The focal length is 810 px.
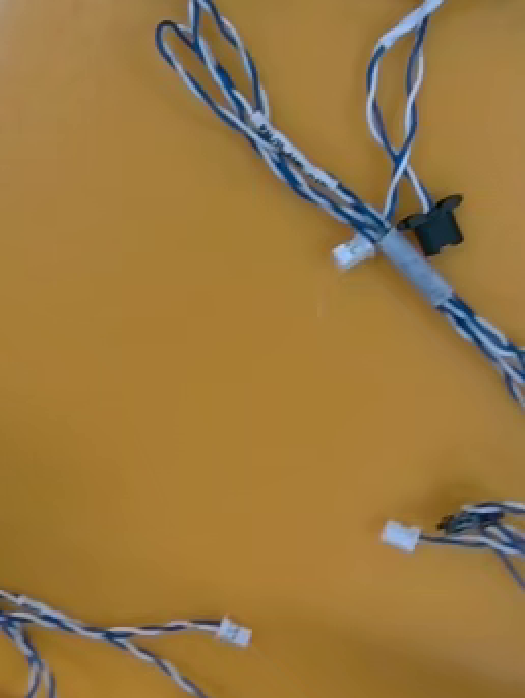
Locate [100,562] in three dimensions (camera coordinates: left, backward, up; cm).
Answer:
(4.1, -20.0, -5.4)

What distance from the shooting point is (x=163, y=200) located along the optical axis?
0.596 feet

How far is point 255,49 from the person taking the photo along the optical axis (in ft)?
0.574

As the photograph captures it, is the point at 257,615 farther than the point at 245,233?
Yes

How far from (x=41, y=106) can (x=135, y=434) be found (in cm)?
7.8

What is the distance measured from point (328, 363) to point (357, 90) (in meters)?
0.061

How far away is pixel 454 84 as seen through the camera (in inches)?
6.96

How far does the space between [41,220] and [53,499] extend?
68 millimetres

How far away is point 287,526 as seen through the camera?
19.8 centimetres

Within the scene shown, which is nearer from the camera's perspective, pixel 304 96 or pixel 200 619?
pixel 304 96

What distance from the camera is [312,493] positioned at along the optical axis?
19.7cm

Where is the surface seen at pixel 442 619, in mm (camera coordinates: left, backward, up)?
(-46, -204, -69)

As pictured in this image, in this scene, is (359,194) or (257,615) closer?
(359,194)

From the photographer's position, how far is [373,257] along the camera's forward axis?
185mm

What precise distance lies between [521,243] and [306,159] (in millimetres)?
53

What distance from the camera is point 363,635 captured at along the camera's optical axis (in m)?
0.205

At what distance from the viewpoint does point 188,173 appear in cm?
18.1

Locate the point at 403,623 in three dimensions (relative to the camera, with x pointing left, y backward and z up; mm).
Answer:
(-36, -205, -70)

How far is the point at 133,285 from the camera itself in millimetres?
186

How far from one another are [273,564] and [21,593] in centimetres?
6.6

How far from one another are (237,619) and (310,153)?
0.381 feet
